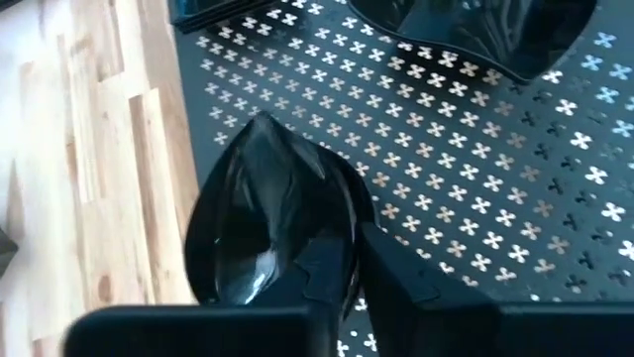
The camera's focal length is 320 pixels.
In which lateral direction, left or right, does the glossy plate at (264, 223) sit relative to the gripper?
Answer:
left
